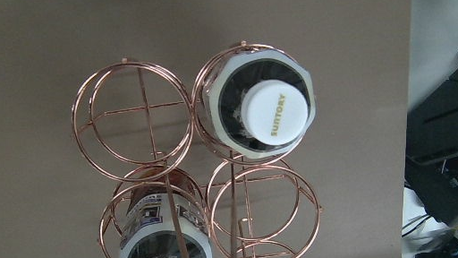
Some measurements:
From where the picture was taken, the white cap at (274,107) is about 22.9 cm away.
In reality, the white cap at (274,107) is 3.8 cm wide.
